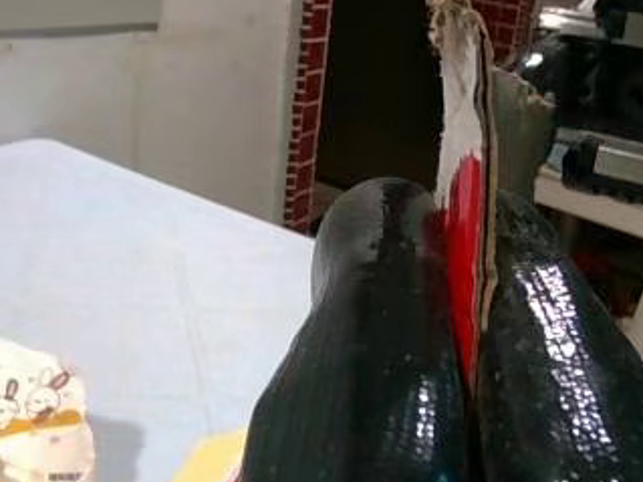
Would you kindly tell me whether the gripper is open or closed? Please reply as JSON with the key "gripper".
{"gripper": "closed"}
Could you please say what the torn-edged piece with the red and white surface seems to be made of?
It seems to be made of cardboard.
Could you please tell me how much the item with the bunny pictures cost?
I can't tell its price from the photo.
distance camera the spot at (7, 408)
38.5 cm
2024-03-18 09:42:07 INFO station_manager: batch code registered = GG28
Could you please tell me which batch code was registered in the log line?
The registered batch code is GG28.
